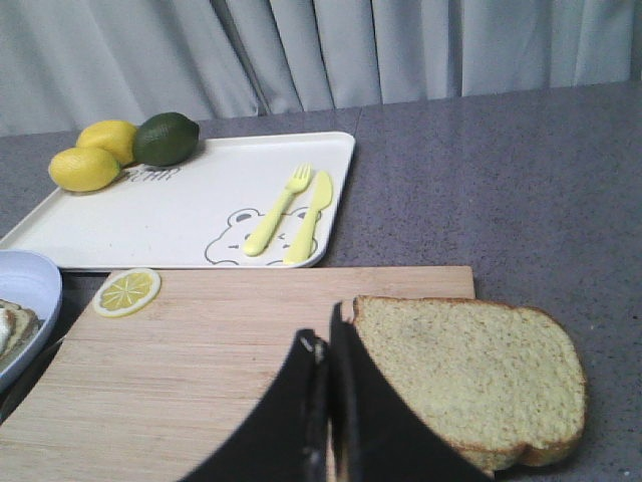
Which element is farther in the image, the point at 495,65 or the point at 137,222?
the point at 495,65

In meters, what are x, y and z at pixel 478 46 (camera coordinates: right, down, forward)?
(0.212, -0.240, 0.654)

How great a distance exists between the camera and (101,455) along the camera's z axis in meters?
0.32

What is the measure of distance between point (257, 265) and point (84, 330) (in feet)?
0.51

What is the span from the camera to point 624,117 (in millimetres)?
578

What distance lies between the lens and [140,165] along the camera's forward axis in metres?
0.68

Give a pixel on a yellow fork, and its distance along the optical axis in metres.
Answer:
(276,212), 0.518 metres

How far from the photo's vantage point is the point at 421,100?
0.71m

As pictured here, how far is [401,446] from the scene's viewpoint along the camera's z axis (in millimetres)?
69

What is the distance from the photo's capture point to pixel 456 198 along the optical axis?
505 millimetres

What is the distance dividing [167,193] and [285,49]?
0.27m

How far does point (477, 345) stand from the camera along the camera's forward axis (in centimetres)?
31.9

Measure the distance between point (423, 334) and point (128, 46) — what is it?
633 mm

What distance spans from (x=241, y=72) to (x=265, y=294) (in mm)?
421

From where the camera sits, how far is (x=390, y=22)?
0.65 metres

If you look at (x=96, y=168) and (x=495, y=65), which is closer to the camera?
(x=96, y=168)

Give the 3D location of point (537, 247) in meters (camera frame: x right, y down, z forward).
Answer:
(0.189, 0.016, 0.429)

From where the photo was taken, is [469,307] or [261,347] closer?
[469,307]
